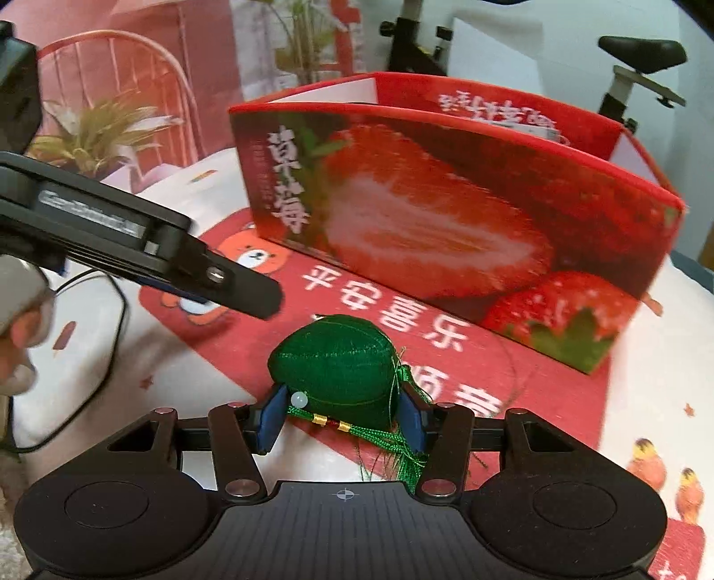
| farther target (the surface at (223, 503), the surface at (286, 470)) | the surface at (286, 470) |
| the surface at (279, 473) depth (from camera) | 0.154 metres |
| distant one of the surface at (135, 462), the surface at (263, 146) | the surface at (263, 146) |
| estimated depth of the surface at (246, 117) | 0.212 metres |
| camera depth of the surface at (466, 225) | 0.168 metres |
